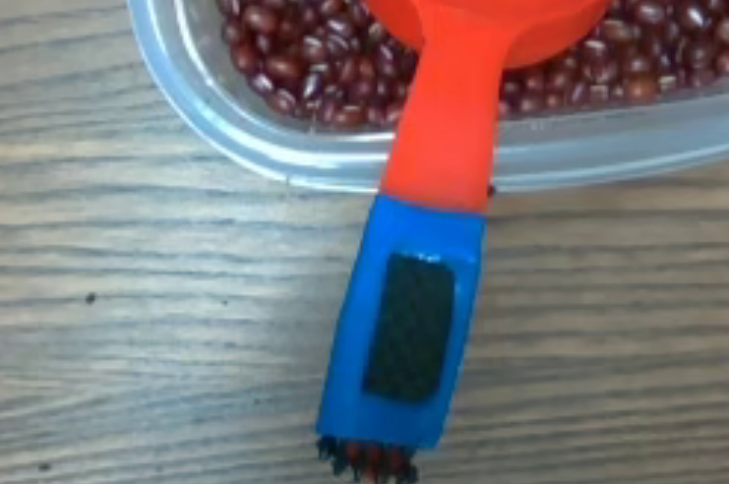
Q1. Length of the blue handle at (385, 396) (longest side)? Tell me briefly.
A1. About 4.3 centimeters, I think.

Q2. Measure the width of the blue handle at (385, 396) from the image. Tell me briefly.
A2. I'd estimate 2.2 centimeters.

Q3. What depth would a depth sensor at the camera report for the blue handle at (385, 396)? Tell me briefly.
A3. Roughly 17.0 centimeters from the viewpoint.

